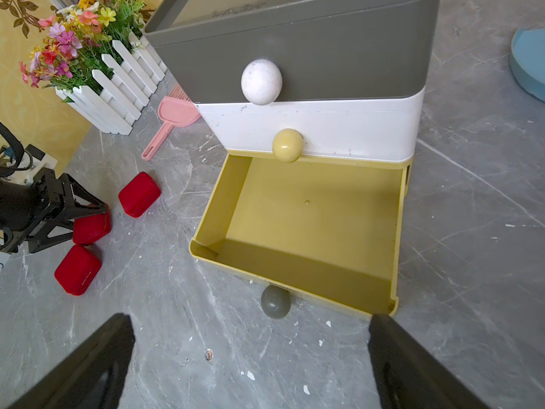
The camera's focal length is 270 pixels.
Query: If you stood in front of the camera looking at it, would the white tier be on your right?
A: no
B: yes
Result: A
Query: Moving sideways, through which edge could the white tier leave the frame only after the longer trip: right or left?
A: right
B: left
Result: B
